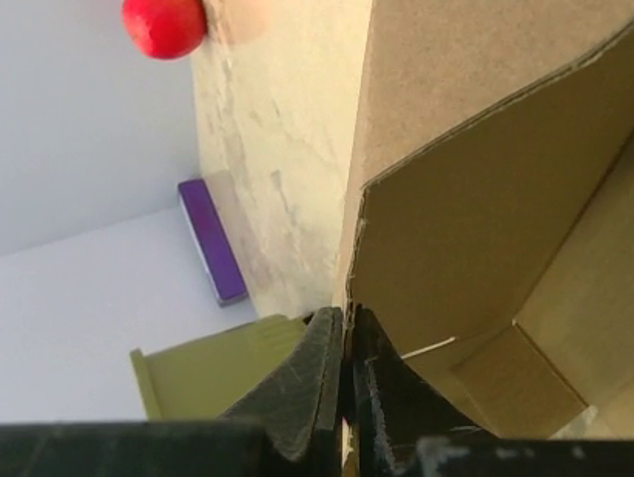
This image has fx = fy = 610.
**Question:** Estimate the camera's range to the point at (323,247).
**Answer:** Estimated at 19.5 inches.

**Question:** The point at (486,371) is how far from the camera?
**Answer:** Somewhere near 9.8 inches.

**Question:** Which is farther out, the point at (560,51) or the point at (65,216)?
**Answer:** That's the point at (65,216).

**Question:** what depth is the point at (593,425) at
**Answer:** Estimated at 9.4 inches.

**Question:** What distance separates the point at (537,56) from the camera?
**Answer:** Maybe 3.7 inches.

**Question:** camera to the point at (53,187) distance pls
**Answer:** Roughly 31.8 inches from the viewpoint.

